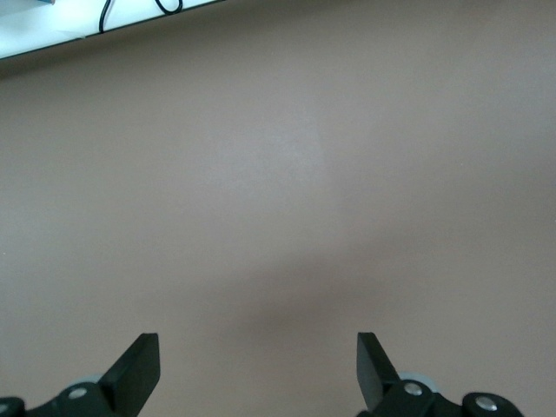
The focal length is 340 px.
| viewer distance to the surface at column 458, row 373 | 58.1 cm |
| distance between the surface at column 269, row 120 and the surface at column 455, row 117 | 31.2 cm |
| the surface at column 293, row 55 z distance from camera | 55.8 cm |
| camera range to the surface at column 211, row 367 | 58.8 cm |
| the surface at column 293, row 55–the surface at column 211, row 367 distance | 55.4 cm |
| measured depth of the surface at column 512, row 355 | 57.9 cm |
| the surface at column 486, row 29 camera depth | 55.2 cm |
